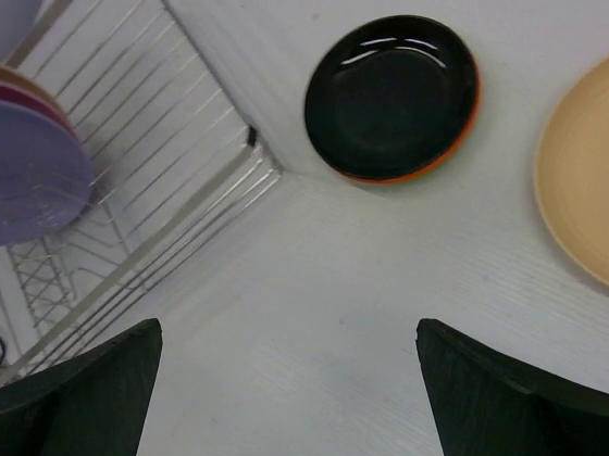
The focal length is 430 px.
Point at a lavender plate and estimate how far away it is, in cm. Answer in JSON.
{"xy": [29, 167], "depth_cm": 45.9}
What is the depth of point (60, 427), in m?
0.085
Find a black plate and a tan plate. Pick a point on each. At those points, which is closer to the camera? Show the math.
Black plate: at (392, 95), depth: about 38.0 cm
Tan plate: at (585, 156), depth: about 32.1 cm
Comparison: 32.1 < 38.0
Answer: tan plate
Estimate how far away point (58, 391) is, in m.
0.085
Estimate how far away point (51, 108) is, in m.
0.458
